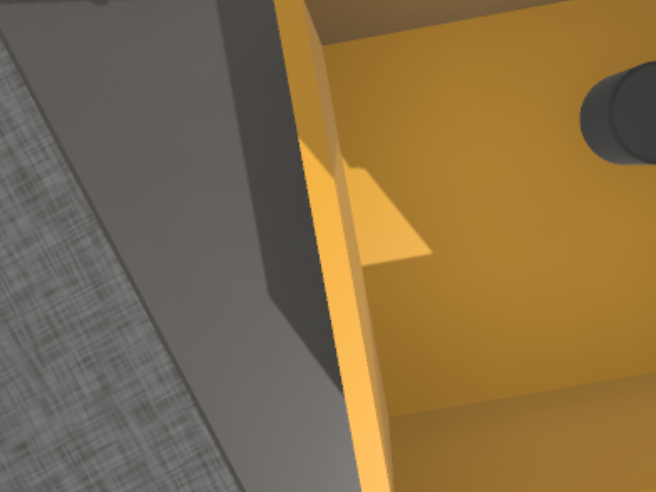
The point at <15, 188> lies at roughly 96 cm from the camera.
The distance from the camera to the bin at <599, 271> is 24 cm.
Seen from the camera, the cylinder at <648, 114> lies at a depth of 20 cm.
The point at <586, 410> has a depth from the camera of 22 cm.
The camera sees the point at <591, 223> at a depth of 24 cm.
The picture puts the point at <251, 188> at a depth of 24 cm.
